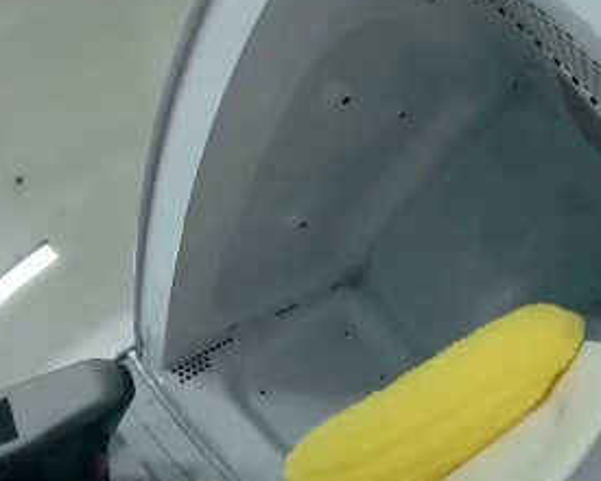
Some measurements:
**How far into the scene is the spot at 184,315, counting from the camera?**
21.5 centimeters

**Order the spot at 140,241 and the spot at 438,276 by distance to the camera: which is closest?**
The spot at 140,241

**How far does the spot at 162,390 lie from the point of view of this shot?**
23.9 centimeters

